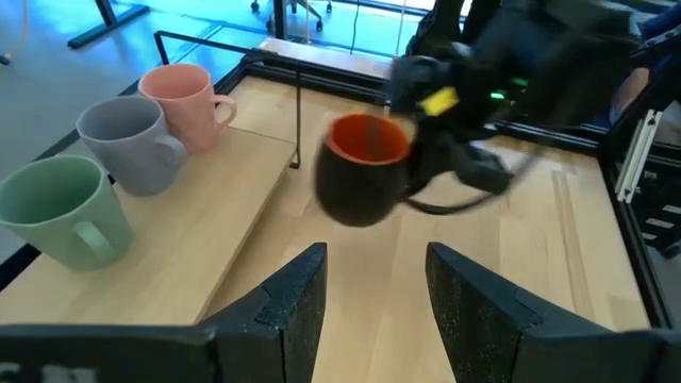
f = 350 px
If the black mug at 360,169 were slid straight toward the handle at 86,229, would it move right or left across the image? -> Left
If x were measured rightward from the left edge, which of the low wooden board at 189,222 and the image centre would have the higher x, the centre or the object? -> The centre
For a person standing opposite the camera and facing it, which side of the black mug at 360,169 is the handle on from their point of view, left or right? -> Right
